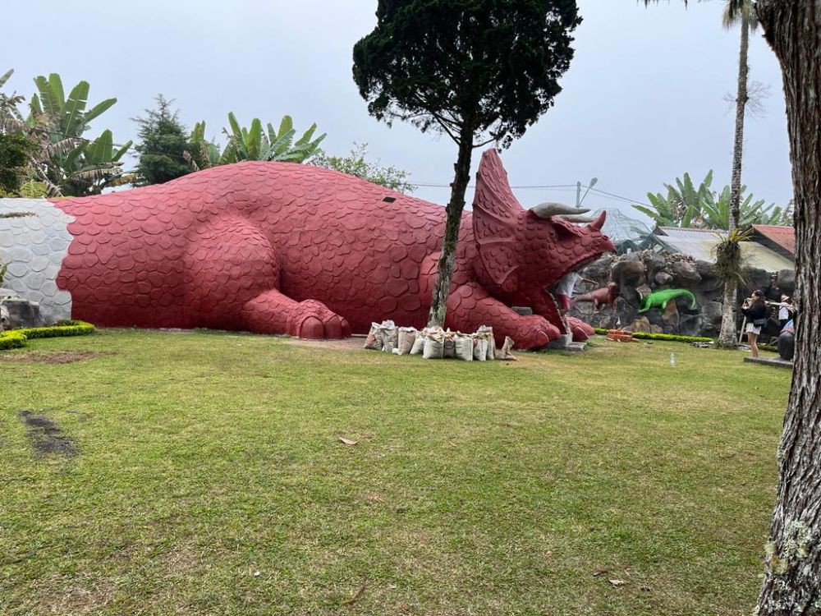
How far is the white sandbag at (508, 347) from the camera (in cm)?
747.7
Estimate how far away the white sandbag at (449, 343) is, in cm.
705.5
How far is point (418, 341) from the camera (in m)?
7.14
